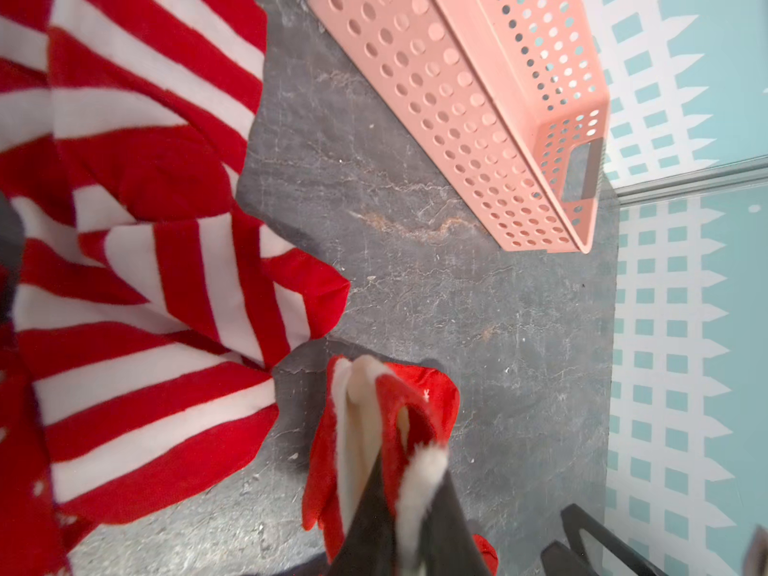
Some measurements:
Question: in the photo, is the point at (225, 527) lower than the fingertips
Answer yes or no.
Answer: yes

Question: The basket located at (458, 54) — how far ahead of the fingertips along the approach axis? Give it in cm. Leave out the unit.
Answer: 16.1

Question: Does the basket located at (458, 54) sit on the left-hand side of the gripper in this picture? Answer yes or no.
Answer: no

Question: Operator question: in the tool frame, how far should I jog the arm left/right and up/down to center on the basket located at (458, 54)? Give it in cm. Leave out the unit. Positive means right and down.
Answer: 3.0, -11.3

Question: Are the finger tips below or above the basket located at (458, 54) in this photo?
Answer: below

